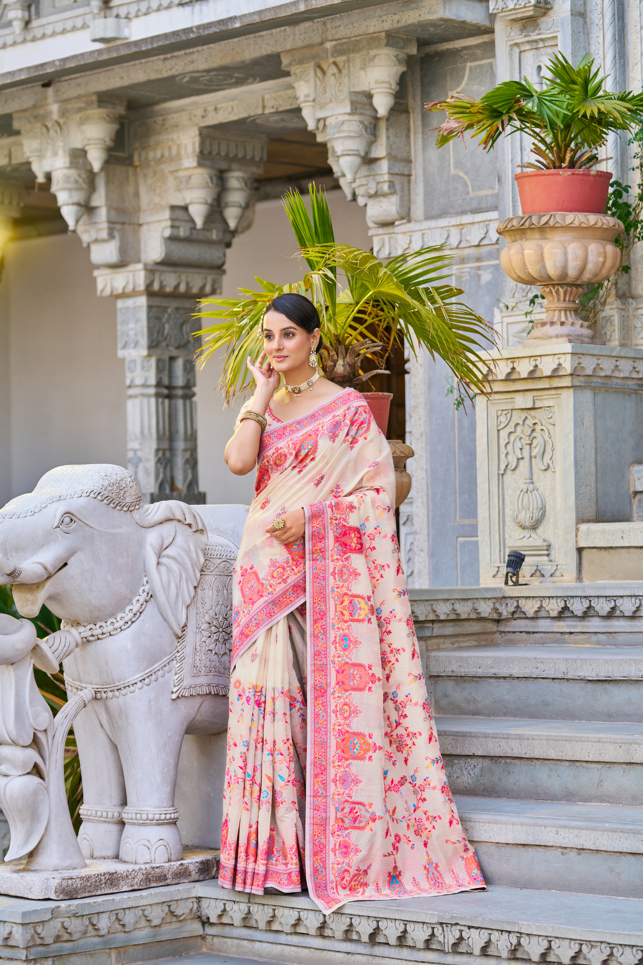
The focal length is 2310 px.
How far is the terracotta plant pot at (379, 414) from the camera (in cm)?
777.0
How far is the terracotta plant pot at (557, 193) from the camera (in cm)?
931.3
